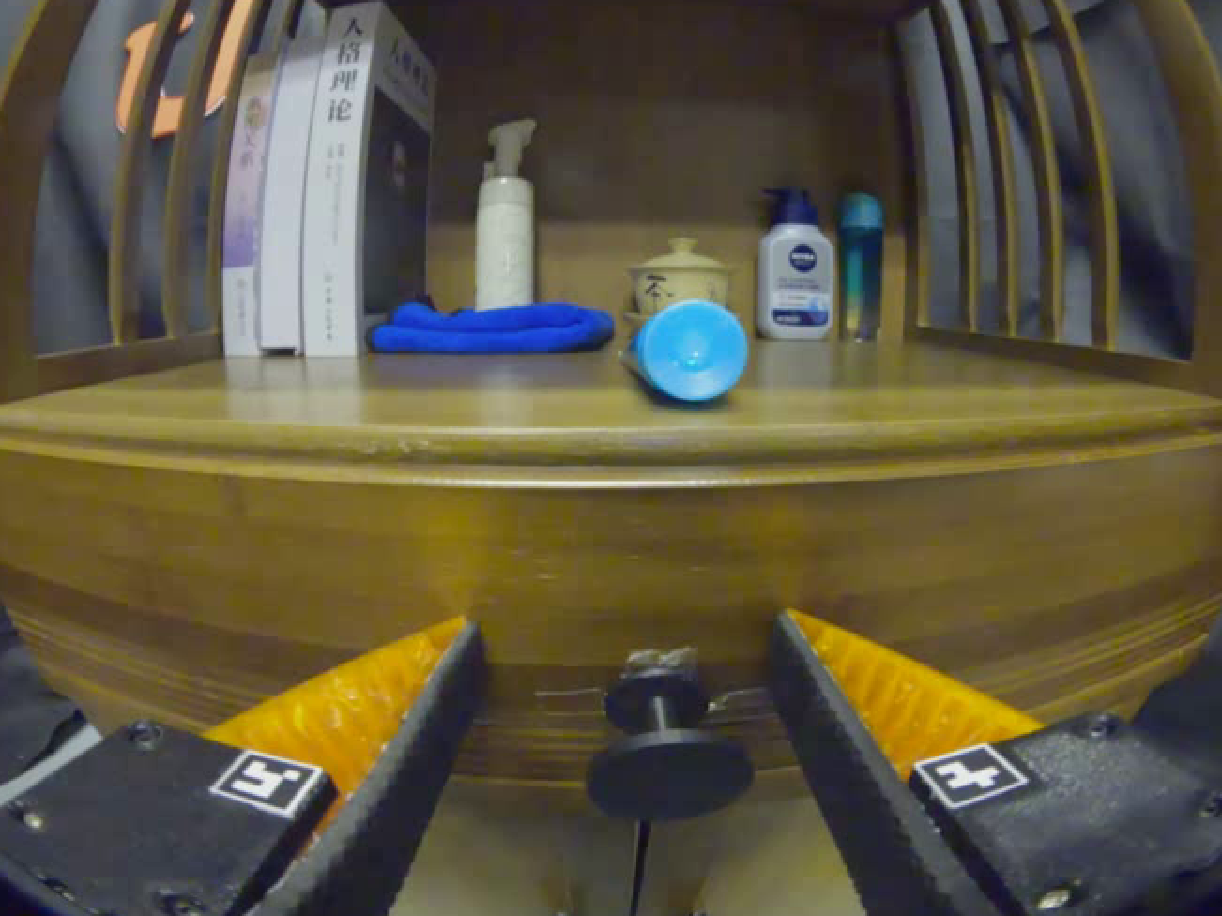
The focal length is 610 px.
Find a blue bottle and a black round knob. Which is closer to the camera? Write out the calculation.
Blue bottle: pixel (687, 355), depth ≈ 16.9 cm
Black round knob: pixel (671, 772), depth ≈ 9.8 cm
Comparison: 9.8 < 16.9
Closer: black round knob
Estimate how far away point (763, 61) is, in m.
0.452
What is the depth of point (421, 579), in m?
0.135
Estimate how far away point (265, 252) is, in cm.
31.4
